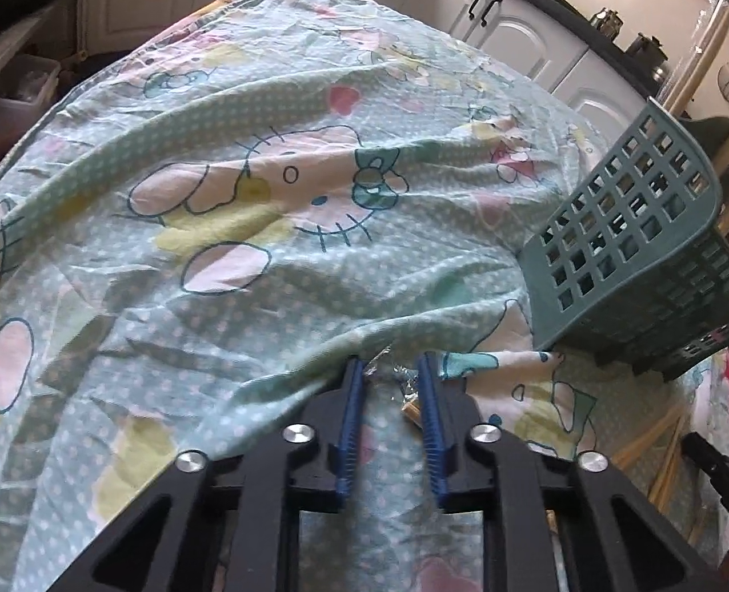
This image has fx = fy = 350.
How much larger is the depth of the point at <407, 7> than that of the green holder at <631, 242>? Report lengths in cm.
by 93.6 centimeters
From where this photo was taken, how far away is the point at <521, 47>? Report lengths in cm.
Depth: 73.3 centimeters.
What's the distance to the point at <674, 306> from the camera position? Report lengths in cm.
Close to 12.3 centimeters.
